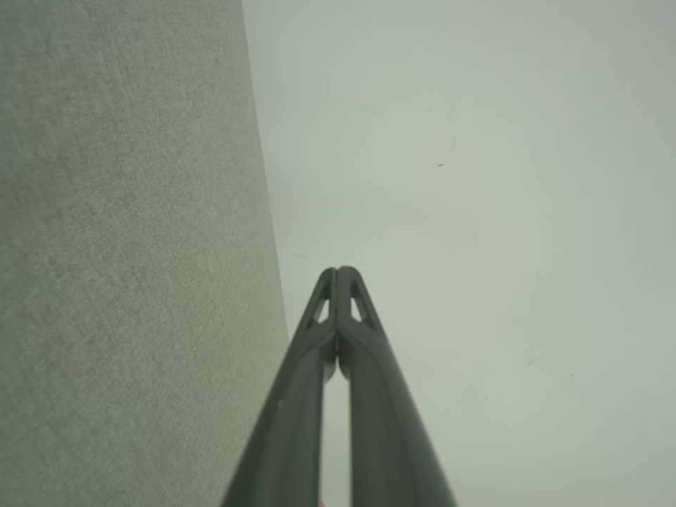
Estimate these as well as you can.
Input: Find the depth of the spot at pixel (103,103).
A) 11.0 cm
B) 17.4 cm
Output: B
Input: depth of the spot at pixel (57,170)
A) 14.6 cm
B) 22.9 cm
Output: A
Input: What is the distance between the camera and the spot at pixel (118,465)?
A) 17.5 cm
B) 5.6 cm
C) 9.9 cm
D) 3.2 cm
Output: A
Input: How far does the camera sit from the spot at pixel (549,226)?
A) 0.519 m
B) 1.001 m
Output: A
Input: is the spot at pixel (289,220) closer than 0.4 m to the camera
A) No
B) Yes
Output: A
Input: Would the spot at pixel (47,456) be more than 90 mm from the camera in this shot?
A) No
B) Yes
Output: B
